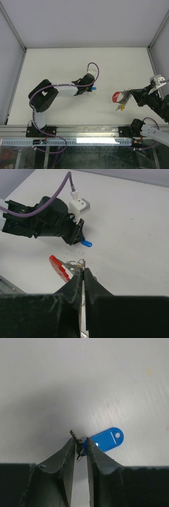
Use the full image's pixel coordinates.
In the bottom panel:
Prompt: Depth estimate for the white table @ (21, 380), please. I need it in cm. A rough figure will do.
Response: Around 15 centimetres.

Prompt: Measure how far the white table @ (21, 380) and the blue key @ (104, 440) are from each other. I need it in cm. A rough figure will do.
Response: Around 11 centimetres.

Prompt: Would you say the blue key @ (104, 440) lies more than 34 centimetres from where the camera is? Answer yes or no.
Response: No.

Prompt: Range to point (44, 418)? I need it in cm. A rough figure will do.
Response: Around 15 centimetres.

